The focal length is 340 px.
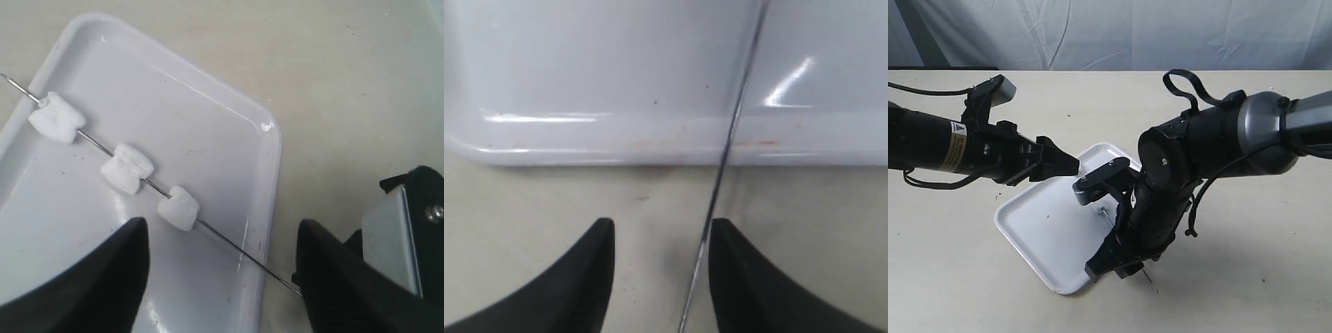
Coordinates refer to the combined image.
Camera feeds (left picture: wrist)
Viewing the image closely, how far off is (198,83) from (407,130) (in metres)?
0.325

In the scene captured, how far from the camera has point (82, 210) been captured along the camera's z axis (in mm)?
206

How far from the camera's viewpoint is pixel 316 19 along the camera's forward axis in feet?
1.387

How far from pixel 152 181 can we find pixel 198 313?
9.2 cm

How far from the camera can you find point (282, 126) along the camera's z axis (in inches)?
12.96

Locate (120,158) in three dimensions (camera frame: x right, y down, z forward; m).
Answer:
(-0.064, 0.005, 0.221)

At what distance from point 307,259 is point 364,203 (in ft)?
0.938

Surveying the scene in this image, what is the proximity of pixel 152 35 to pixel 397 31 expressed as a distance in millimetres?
438

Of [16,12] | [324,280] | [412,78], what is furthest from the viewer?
[412,78]

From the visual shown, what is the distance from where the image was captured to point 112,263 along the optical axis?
0.085 metres

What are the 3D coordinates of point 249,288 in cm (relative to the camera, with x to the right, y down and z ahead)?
(2.0, 10.0, 24.9)

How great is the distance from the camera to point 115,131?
232 millimetres

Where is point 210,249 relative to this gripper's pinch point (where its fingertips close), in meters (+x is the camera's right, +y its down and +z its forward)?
(-0.009, 0.039, 0.125)

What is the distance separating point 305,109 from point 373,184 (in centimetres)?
11.8

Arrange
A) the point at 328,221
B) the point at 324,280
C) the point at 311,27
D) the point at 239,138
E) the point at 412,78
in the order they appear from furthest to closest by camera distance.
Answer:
the point at 412,78
the point at 311,27
the point at 328,221
the point at 239,138
the point at 324,280

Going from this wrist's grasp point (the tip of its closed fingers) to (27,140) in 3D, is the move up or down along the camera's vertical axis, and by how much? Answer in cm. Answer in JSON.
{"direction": "up", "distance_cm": 3.8}

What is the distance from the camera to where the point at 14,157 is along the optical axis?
19.2cm

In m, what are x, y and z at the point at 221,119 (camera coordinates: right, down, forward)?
(0.001, -0.026, 0.287)

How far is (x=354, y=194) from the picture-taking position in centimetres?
35.9

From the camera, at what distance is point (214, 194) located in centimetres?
26.0

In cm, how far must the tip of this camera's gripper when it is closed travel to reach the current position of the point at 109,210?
11.8

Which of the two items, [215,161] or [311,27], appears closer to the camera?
[215,161]

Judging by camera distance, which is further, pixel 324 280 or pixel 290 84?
pixel 290 84

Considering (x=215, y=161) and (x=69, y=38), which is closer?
(x=69, y=38)

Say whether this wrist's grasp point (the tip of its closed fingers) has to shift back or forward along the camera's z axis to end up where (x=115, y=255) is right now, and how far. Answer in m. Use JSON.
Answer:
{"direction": "back", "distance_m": 0.031}

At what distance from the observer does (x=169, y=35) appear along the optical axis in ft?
0.939

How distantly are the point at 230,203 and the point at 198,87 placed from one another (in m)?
0.098
